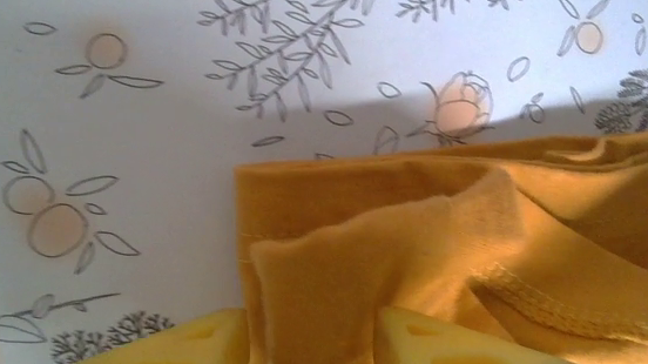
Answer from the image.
* **the orange cloth at (532, 242) side relative to gripper (left/right):** Right
* **the orange cloth at (532, 242) forward distance from tips along the gripper's axis:** 21 millimeters
